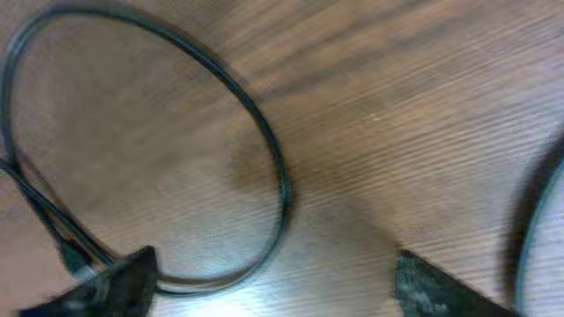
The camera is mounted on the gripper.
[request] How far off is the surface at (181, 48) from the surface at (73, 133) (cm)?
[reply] 7.5 centimeters
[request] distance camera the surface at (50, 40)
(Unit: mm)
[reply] 136 millimeters
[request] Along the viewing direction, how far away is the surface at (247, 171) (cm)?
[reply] 11.2 centimeters
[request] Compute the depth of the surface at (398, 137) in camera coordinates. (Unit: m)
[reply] 0.092 meters
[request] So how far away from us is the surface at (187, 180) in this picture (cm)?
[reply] 12.2 centimeters
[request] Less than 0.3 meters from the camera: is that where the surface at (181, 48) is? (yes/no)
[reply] Yes
